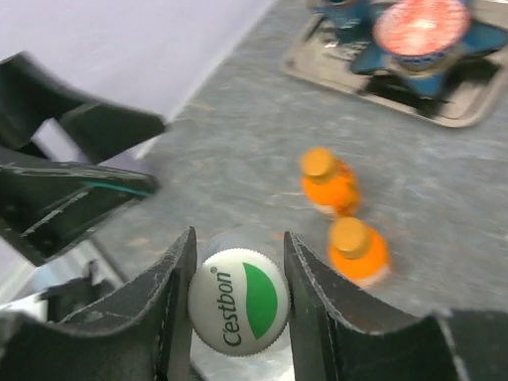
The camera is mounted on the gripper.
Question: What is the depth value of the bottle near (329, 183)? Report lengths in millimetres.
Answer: approx. 463 millimetres

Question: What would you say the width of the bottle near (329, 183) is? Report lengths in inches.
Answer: approx. 2.4 inches

